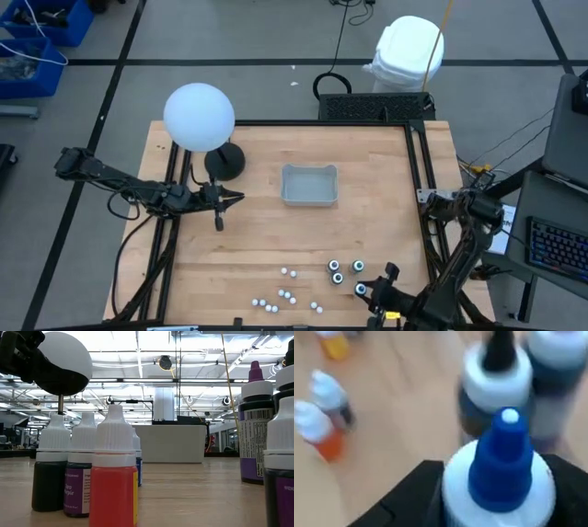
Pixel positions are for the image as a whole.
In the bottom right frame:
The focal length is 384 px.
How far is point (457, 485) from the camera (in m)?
0.083
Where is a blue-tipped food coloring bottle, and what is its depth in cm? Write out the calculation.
Position in the image: (497, 499)
Opposite edges: (444, 509), (552, 513)
Size in the image = √((552 - 444)² + (513 - 509)²) = 108 px
Actual size ≈ 2.3 cm
Distance from the camera = focal length · actual size / size in the image = 384 · 2.3 / 108 = 8.2 cm
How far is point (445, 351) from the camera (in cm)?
29.2
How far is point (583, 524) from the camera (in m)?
0.075
